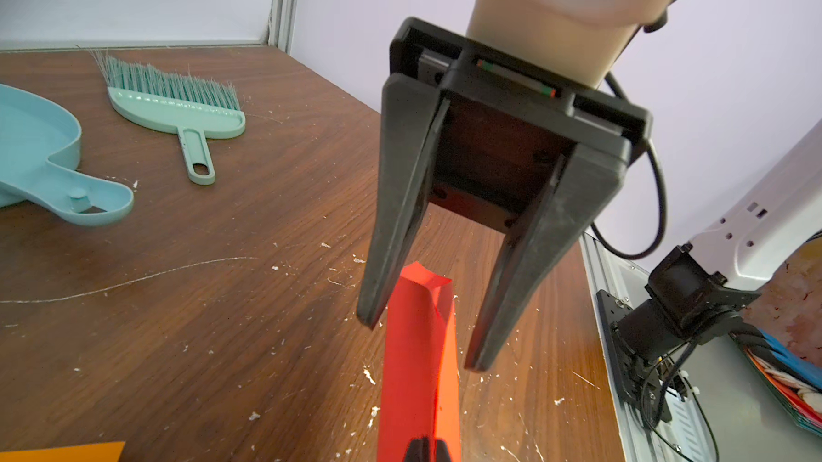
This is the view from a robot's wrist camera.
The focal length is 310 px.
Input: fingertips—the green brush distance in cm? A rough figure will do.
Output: roughly 41 cm
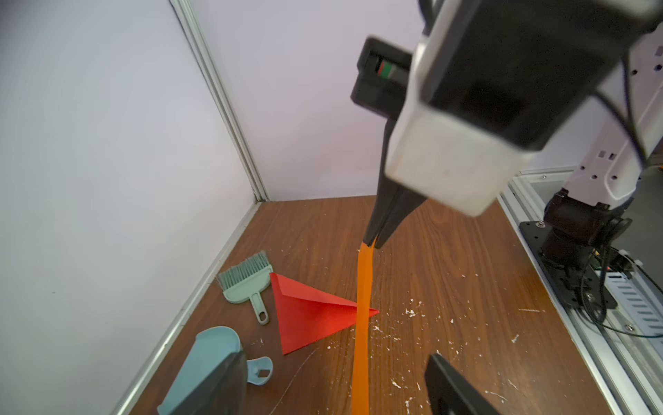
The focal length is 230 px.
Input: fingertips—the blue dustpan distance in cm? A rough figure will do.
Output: roughly 44 cm
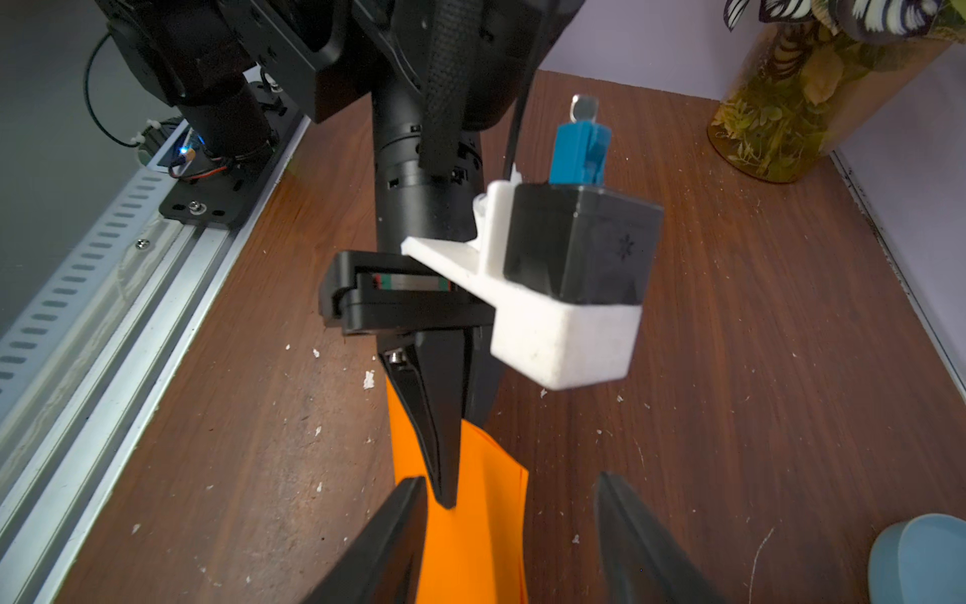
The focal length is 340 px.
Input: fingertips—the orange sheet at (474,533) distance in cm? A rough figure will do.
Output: roughly 7 cm
